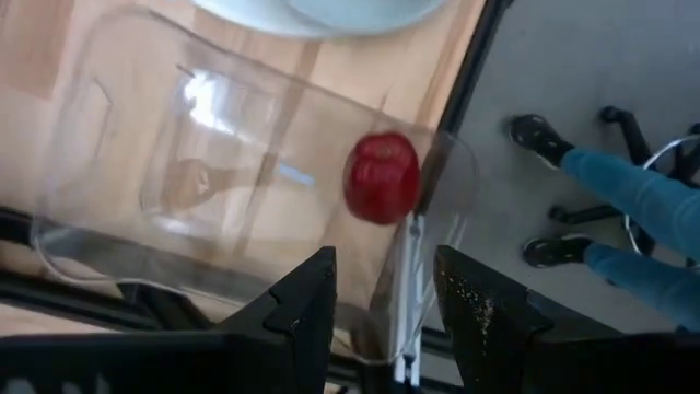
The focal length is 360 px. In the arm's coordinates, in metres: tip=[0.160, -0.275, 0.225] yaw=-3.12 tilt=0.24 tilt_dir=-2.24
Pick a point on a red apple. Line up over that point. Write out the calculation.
Red apple: at (382, 178)
Going straight down, the gripper lands at: (327, 182)
Error right in the picture ~ 0.035 m
Error up in the picture ~ 0.010 m
Picture right, in the arm's axes = (cos(yaw), sin(yaw)) = (cos(-3.12), sin(-3.12)) = (-1.000, -0.022)
Picture up, in the arm's axes = (-sin(yaw), cos(yaw)) = (0.022, -1.000)
Move = error right * picture right + error up * picture up = 0.035 * (-1.000, -0.022) + 0.010 * (0.022, -1.000) = (-0.035, -0.011) m
Target = tip + move = (0.160, -0.275) + (-0.035, -0.011) = (0.125, -0.286) m
Length of the move = sqrt((-0.035)**2 + (-0.011)**2) = 0.037 m
Lined up before the move (within 0.02 m)? 0.037 >= 0.02, so no
